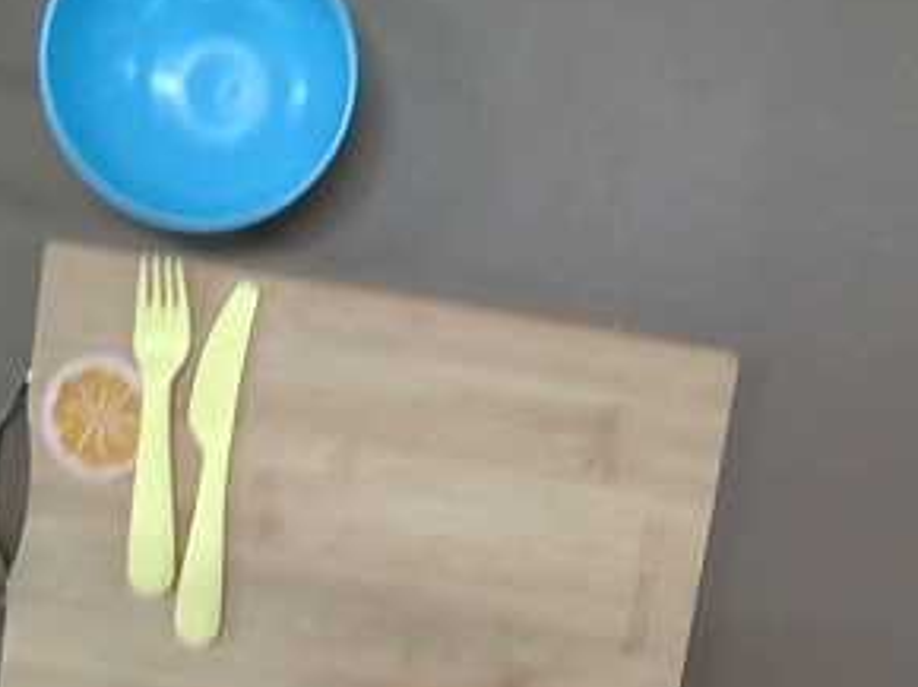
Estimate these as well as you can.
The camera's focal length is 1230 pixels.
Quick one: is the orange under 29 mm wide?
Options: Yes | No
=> No
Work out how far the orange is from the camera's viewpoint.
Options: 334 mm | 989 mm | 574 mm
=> 574 mm
